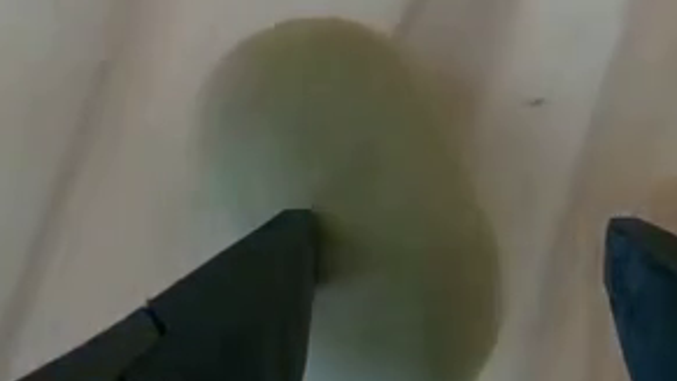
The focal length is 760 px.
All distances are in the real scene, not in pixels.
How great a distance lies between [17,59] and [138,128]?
26 millimetres

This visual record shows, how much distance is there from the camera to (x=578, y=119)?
0.12m

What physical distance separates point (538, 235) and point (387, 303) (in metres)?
0.03

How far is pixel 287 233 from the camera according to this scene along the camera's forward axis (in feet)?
0.33

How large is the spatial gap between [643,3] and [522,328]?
2.29 inches

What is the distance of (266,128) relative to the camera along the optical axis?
0.11m

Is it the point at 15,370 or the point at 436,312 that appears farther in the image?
the point at 15,370

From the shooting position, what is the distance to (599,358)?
0.13 m

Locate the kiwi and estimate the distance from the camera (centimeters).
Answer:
(350, 224), 10.6 centimeters

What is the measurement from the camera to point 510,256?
0.13 metres

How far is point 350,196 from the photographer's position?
106mm

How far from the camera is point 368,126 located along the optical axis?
0.353ft

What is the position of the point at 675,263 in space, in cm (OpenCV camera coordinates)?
(3.9, 0.9, 8.6)

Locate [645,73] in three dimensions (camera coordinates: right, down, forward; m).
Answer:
(0.051, -0.020, 0.121)

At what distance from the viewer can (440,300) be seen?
0.355ft

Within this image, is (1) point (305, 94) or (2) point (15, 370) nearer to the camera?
(1) point (305, 94)

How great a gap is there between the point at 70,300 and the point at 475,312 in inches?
2.85
